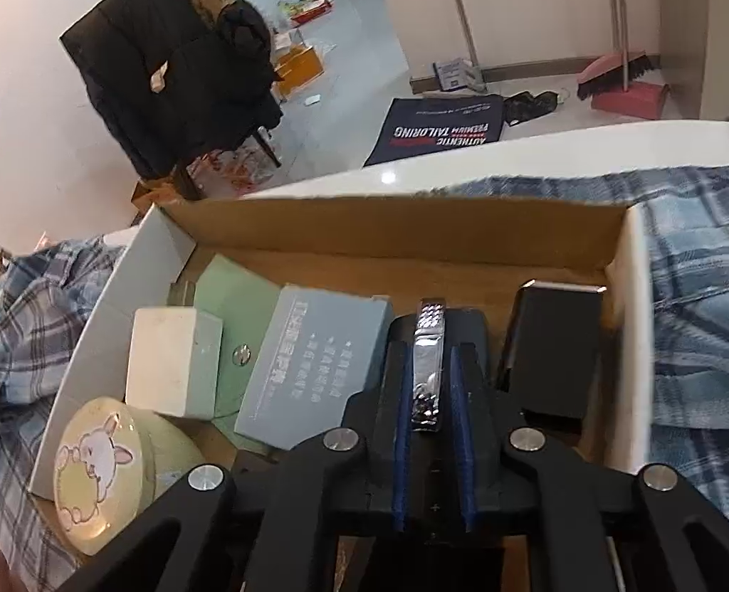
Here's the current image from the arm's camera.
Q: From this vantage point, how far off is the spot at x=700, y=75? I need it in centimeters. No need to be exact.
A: 77 cm
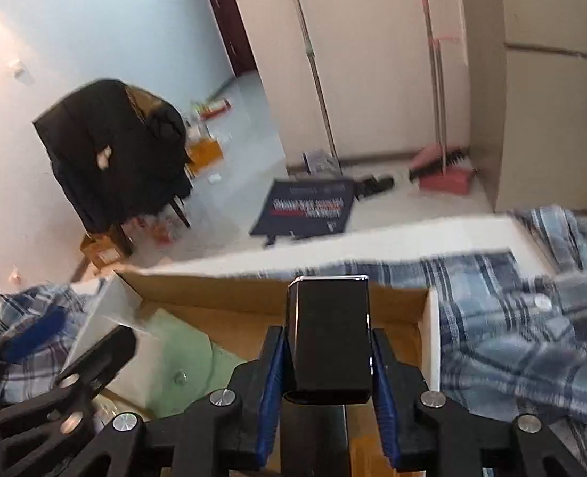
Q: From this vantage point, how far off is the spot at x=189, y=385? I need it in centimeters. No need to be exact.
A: 19 cm
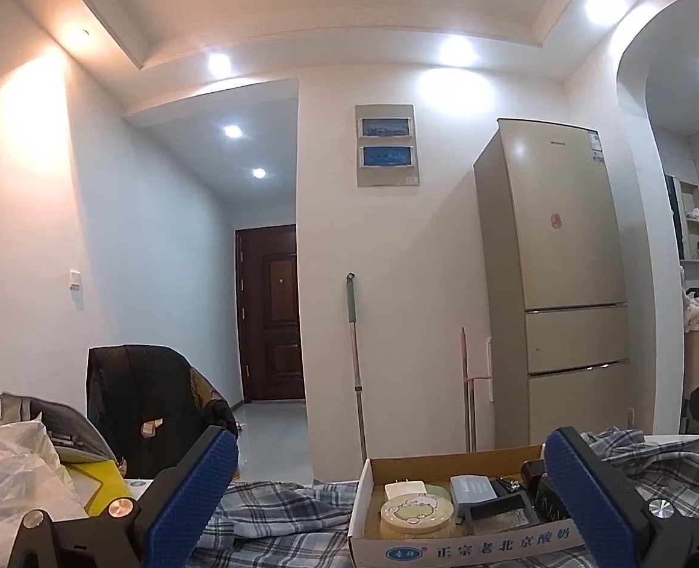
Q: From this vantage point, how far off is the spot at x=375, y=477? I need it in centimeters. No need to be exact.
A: 43 cm
